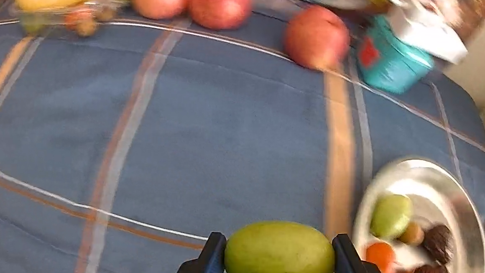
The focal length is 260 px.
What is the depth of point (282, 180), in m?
0.224
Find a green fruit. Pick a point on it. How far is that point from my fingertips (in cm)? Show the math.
Where the fingertips would meet: at (275, 236), depth ~ 13.1 cm
Green fruit: at (272, 260), depth ~ 9.4 cm
Forward = object depth - fingertip depth = 9.4 - 13.1 = -3.7 cm
Right of the fingertips ~ -0.1 cm
Down from the fingertips ~ 0.0 cm
Straight-line distance = sqrt(forward**2 + right**2 + down**2) = sqrt((-3.7)**2 + (-0.1)**2 + 0.0**2) = 3.7 cm
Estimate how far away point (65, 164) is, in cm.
16.6
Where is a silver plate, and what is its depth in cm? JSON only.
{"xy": [440, 200], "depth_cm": 27.7}
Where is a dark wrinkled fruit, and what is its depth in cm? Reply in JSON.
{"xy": [437, 241], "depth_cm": 23.3}
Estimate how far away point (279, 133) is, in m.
0.240
